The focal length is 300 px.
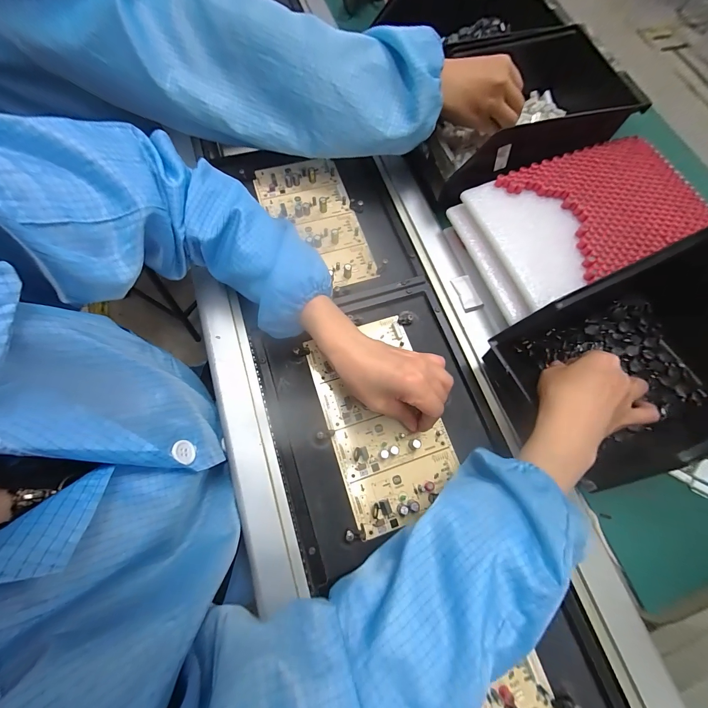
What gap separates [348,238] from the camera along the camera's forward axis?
42.0cm

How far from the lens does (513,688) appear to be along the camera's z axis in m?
0.269

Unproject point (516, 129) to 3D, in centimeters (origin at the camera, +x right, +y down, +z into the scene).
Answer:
(17.9, -24.7, 33.5)

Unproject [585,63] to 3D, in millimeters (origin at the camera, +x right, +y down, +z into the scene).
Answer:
(303, -381, 398)

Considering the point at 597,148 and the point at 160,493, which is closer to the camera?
the point at 160,493

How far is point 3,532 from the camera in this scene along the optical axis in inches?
5.52

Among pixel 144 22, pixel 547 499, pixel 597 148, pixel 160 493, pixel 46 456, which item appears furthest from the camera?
pixel 597 148

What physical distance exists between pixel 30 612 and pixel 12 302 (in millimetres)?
150

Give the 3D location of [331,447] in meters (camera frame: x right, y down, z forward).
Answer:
(-0.024, 0.103, 0.333)

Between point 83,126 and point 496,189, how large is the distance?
1.291 feet

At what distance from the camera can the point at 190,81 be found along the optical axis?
351 mm

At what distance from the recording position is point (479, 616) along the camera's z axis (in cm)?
17.3

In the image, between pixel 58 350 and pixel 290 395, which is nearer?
pixel 58 350

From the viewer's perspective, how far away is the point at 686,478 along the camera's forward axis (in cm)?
31.8

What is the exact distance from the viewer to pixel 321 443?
33.5cm

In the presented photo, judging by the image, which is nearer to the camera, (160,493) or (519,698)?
(160,493)

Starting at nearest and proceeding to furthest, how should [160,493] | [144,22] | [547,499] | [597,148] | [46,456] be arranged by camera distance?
[46,456] < [547,499] < [160,493] < [144,22] < [597,148]

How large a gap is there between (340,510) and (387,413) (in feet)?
0.383

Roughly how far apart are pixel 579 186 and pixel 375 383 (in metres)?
0.334

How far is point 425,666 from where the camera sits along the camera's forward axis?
168 millimetres

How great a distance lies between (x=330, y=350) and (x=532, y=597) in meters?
0.223

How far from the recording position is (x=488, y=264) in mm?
354

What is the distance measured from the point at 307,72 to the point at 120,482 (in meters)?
0.428
